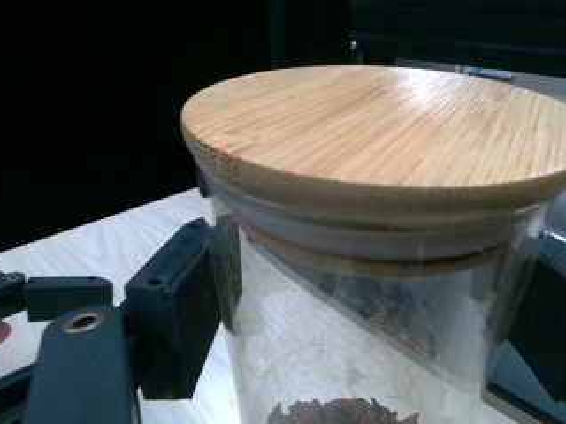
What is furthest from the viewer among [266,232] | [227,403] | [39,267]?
[39,267]

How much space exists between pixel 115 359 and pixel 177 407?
0.209m

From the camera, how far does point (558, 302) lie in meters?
0.068

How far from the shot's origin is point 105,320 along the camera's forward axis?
2.55 inches

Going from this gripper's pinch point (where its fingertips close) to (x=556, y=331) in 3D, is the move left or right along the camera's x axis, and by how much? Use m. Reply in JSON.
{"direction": "right", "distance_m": 0.033}

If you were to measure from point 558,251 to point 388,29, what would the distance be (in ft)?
1.229

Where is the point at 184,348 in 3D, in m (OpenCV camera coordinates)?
(-0.018, 0.026, 0.073)

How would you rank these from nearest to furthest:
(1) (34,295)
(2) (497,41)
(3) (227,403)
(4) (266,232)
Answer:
(4) (266,232)
(1) (34,295)
(3) (227,403)
(2) (497,41)

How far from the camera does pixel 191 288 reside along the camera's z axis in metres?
0.076

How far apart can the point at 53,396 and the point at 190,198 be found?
1.421ft

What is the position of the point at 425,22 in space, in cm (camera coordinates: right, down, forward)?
(13.7, -18.3, 35.5)

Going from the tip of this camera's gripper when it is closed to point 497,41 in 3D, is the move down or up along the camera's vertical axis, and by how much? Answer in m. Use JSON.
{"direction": "up", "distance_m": 0.156}

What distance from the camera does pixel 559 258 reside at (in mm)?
70

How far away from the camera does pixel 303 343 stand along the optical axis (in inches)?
2.37

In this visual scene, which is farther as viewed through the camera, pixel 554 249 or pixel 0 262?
pixel 0 262

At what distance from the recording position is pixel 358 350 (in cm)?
5.7

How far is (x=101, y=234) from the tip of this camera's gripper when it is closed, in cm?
36.6

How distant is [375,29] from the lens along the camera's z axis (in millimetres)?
396

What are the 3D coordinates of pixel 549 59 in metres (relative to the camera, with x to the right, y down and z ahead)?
(0.219, -0.126, 0.295)

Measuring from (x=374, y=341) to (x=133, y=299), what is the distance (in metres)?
0.042

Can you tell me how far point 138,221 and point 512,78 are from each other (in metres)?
1.502

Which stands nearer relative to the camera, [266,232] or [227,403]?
[266,232]

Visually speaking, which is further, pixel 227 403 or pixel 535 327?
pixel 227 403

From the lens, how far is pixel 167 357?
7.3 cm

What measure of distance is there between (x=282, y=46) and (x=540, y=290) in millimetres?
327

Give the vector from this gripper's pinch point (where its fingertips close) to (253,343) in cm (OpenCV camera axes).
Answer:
(-2.5, 1.6, -4.3)

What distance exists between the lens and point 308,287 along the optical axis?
0.054 metres
